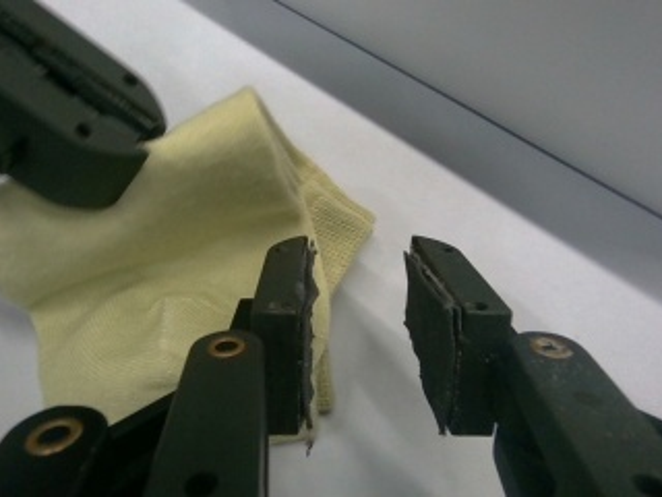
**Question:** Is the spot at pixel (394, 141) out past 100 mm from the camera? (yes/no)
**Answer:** yes

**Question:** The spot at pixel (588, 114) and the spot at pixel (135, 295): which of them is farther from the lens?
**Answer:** The spot at pixel (588, 114), by depth.

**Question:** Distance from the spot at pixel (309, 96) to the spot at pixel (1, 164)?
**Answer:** My estimate is 122 mm.

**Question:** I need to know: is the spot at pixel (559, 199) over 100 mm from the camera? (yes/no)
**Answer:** yes

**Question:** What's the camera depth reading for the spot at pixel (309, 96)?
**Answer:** 179 mm.

